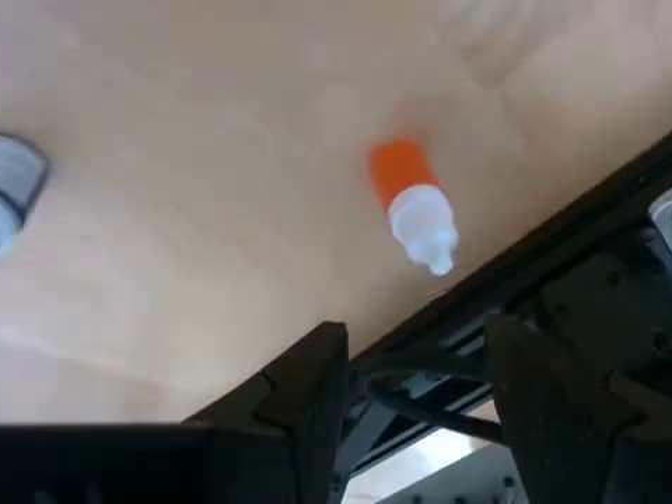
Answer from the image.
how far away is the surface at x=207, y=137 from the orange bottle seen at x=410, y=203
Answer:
2.5 inches
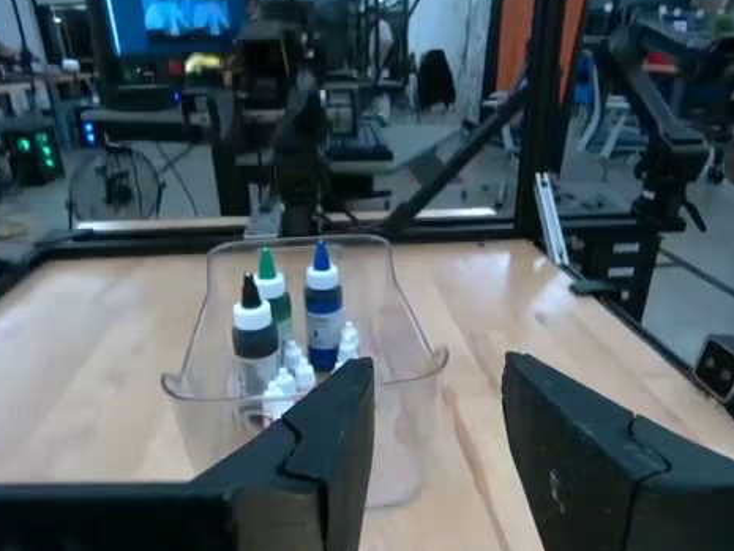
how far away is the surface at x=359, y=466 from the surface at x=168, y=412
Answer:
15.3 inches
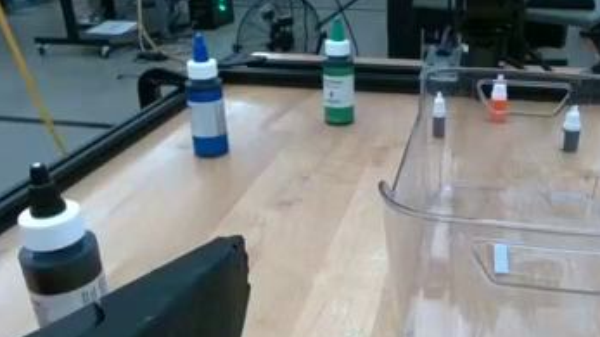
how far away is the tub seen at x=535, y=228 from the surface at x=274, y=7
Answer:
133.1 inches
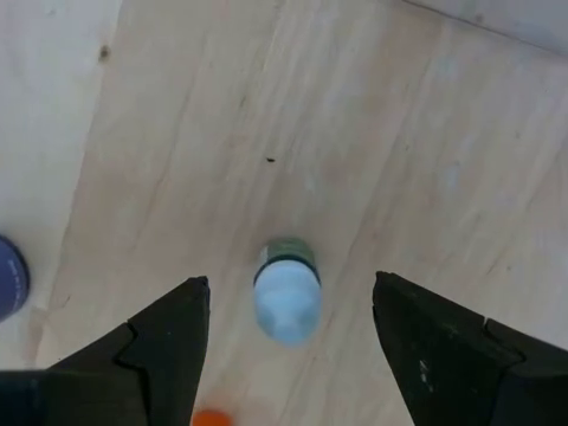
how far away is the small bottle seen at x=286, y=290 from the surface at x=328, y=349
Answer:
2.0 inches
